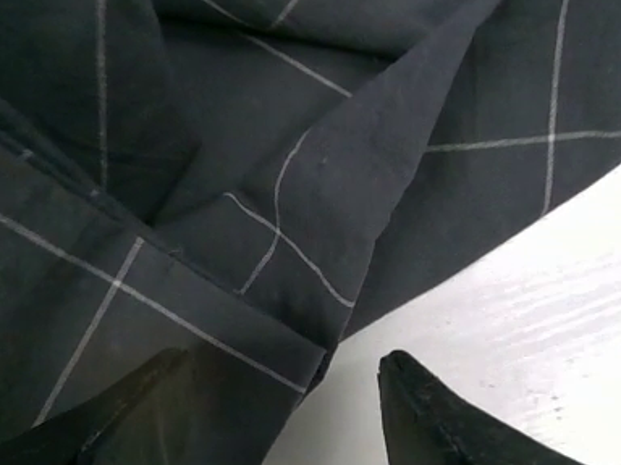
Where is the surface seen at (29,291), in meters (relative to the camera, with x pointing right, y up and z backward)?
(-0.059, -0.013, -0.133)

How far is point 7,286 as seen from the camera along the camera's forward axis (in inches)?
5.15

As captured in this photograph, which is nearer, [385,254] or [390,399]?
[390,399]

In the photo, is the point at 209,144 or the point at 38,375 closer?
the point at 38,375

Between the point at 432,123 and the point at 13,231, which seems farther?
the point at 432,123

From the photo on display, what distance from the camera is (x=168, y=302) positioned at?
145 mm

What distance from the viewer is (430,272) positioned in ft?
0.588

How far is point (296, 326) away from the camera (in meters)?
0.165

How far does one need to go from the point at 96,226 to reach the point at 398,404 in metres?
0.073

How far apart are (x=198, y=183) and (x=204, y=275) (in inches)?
1.59

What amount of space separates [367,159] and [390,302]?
0.139ft

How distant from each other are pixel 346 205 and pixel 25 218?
7.6cm

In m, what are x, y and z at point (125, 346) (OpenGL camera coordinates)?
(-0.042, -0.026, -0.143)

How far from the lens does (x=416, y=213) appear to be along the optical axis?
0.176 m

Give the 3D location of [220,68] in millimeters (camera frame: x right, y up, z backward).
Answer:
(-25, 45, -181)

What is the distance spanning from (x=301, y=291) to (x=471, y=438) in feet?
0.273

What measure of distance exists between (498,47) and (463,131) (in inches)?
0.90

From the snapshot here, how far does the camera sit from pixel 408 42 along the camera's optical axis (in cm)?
17.3

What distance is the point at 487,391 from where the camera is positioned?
0.176 m

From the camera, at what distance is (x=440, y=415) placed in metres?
0.098

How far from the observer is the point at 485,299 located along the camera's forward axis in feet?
0.582
